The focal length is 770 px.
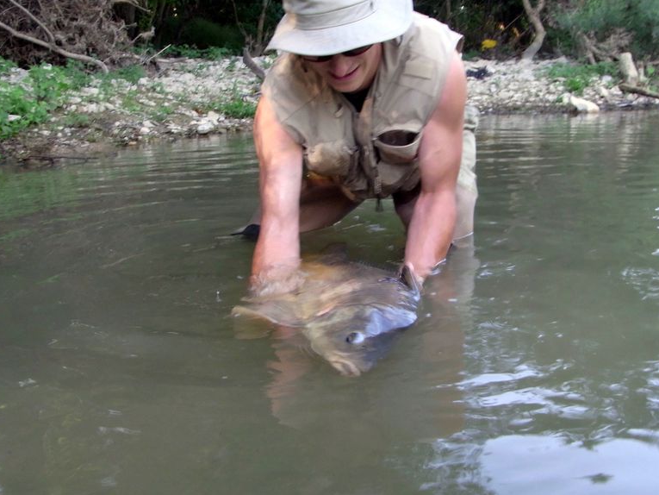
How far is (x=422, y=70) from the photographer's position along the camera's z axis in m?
3.01

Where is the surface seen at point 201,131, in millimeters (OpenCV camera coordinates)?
(-1500, -1356, 9058)

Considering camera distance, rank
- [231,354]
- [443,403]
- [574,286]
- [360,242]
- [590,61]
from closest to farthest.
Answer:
[443,403] < [231,354] < [574,286] < [360,242] < [590,61]

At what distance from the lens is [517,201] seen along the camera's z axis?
183 inches

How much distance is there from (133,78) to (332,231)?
23.7ft

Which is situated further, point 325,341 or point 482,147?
point 482,147

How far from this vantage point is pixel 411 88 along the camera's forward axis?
301 cm

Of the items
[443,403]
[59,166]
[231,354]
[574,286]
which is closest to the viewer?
[443,403]

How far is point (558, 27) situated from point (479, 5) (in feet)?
8.97

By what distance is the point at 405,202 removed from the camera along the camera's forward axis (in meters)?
3.67

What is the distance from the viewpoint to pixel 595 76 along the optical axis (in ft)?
42.0

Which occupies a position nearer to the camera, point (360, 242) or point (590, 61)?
point (360, 242)

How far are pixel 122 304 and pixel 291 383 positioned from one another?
1011 mm

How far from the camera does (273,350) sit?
8.13 ft

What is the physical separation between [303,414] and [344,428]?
0.45 ft

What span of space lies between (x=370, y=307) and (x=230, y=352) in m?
0.47

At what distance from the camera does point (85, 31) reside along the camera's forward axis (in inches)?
433

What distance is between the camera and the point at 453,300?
9.43 feet

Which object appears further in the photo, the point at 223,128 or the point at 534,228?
the point at 223,128

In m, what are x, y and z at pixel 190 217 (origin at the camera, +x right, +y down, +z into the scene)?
(-0.81, -0.17, 4.53)

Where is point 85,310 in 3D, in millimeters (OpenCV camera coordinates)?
(-903, 234, 2906)

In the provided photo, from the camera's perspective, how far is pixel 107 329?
8.87 feet

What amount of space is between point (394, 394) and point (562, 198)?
9.32ft
